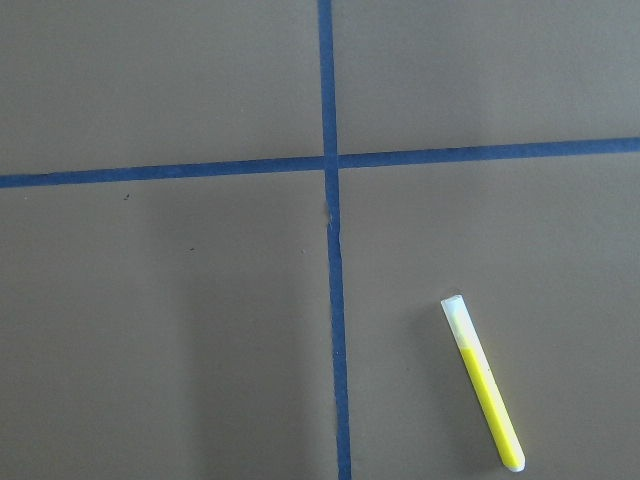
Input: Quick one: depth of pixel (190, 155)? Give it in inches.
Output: About 13.9 in
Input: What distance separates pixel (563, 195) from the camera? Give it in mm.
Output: About 331 mm
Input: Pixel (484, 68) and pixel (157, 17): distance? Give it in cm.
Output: About 24.6 cm
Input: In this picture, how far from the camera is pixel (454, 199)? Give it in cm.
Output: About 33.8 cm
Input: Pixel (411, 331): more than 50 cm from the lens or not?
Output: No
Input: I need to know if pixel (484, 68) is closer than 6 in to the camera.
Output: No
